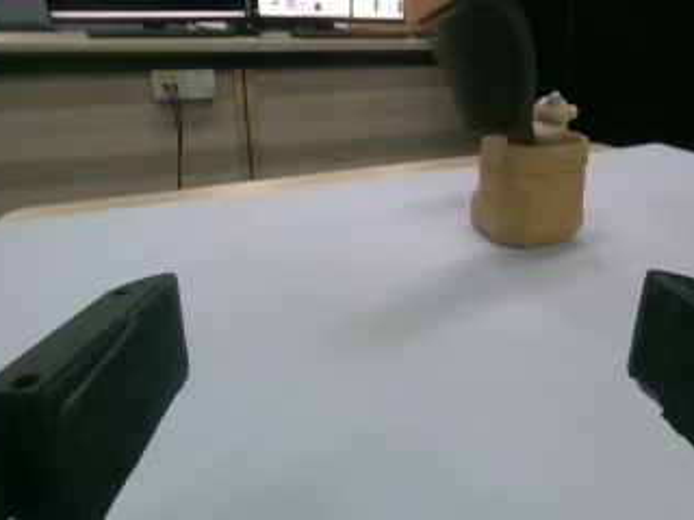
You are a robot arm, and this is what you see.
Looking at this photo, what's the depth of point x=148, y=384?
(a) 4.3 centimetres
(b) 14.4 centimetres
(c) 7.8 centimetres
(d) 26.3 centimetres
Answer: (c)
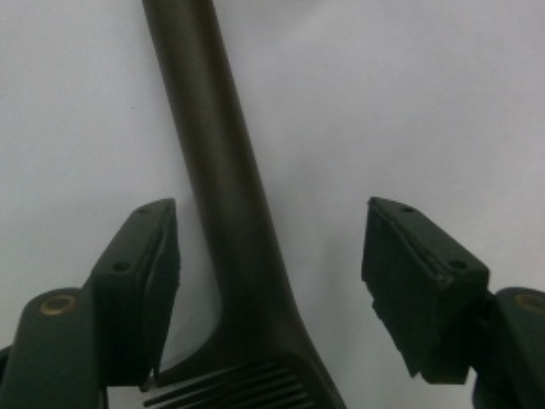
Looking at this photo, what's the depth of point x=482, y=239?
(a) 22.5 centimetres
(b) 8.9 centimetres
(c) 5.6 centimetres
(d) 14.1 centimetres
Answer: (d)
